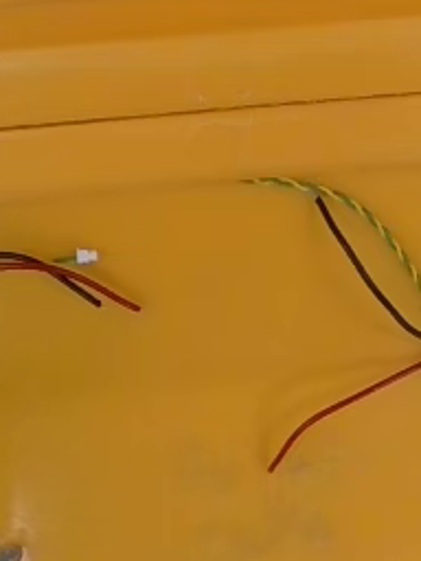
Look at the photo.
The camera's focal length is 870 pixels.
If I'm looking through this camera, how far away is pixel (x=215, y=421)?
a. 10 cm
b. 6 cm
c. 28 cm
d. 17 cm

c

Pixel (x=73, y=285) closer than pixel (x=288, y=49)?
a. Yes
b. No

b

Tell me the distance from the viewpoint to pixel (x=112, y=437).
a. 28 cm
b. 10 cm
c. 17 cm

a

